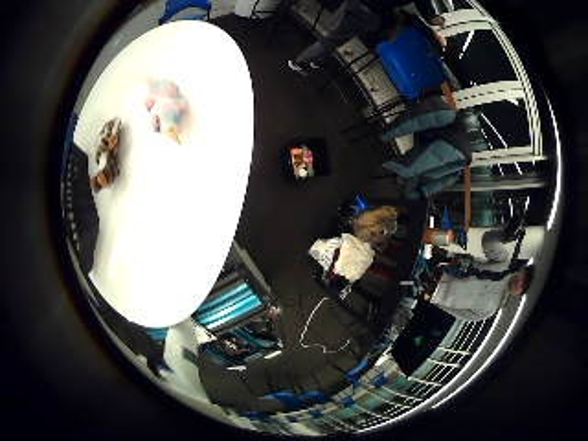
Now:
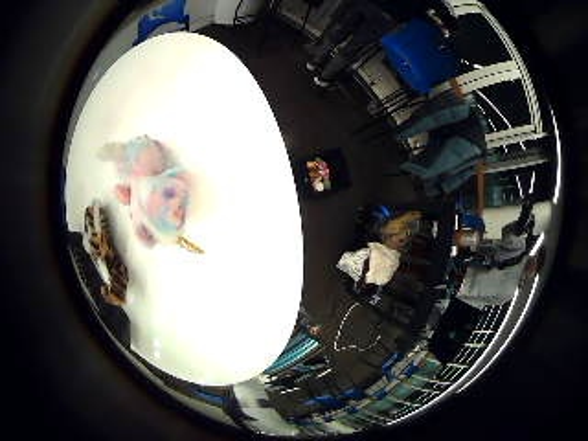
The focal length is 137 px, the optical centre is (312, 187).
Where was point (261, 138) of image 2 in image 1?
[239, 94]
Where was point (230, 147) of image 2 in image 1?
[218, 96]
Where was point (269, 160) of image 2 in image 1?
[239, 107]
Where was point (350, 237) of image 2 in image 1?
[324, 226]
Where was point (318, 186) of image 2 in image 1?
[301, 172]
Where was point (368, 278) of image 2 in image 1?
[337, 268]
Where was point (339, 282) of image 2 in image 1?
[309, 270]
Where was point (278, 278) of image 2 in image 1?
[223, 189]
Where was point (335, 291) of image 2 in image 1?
[305, 280]
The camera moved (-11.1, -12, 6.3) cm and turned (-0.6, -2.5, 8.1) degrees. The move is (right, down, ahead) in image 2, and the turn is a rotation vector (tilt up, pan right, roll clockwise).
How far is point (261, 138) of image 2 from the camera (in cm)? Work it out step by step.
Match in image 1: (239, 94)
Lens distortion: too large to triangulate
Estimated depth ≈ 20.1 cm
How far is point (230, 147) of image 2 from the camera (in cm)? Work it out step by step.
Match in image 1: (218, 96)
Lens distortion: too large to triangulate
Estimated depth ≈ 18.0 cm
